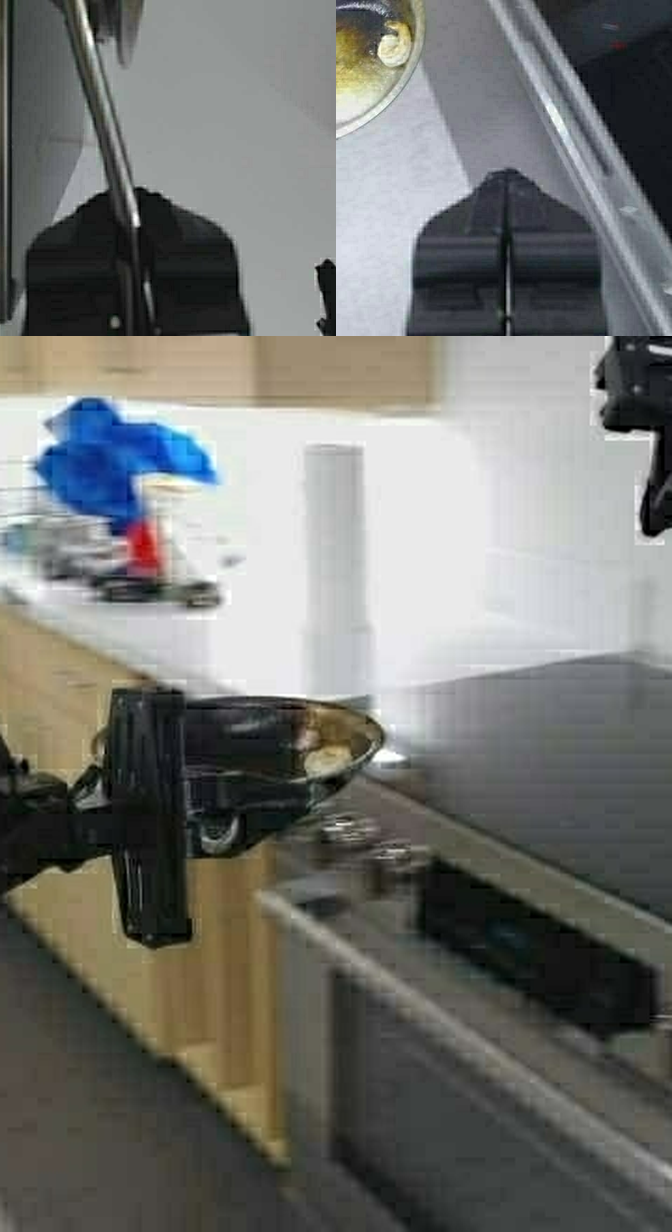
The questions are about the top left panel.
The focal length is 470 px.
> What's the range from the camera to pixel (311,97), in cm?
Approximately 94.2cm.
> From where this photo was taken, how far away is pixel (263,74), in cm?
Close to 92.4cm.
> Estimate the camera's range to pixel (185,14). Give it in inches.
About 34.2in from the camera.
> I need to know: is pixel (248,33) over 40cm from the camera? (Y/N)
Y
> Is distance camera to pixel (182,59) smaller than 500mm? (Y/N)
N
